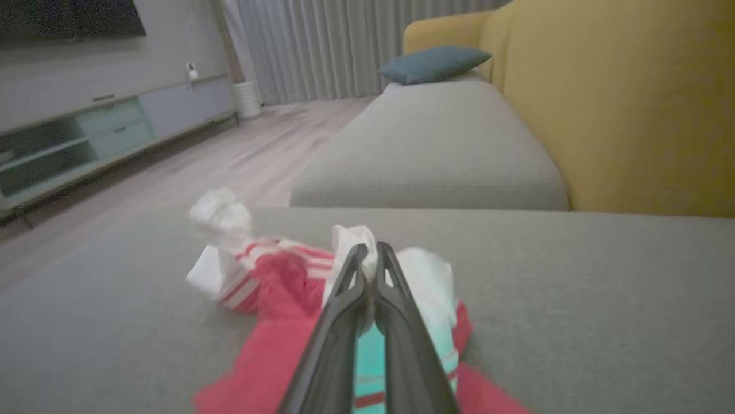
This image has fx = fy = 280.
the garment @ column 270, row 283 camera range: 7.1 inches
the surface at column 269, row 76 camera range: 144.1 inches
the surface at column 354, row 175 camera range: 22.7 inches
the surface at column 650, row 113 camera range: 13.8 inches
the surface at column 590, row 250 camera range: 10.4 inches
